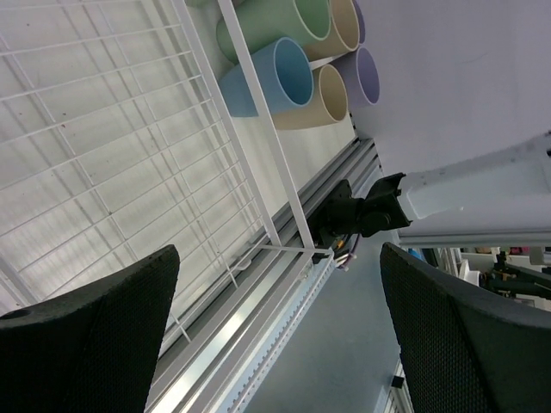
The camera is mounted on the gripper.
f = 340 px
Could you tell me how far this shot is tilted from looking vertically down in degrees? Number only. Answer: 52
